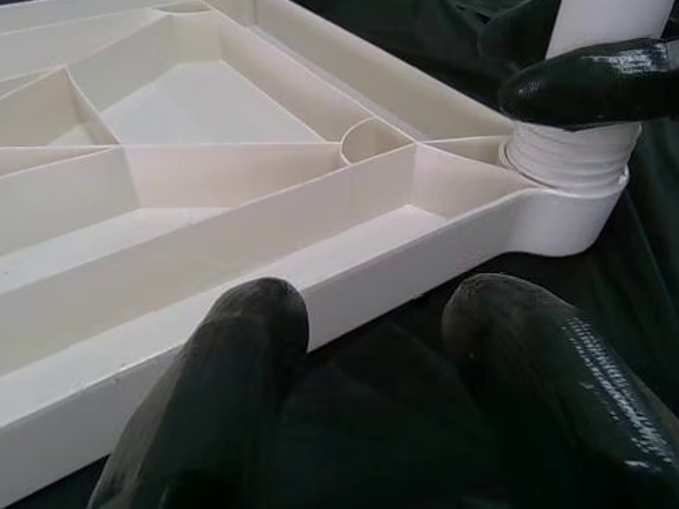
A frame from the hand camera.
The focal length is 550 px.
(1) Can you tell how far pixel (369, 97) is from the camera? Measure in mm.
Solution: 297 mm.
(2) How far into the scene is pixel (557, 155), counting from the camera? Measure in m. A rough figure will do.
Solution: 0.19 m.
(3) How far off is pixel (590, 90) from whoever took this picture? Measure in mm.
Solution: 165 mm.
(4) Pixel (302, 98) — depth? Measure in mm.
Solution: 271 mm.
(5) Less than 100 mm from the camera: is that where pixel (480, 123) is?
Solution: No.
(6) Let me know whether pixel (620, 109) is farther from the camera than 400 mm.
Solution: No.
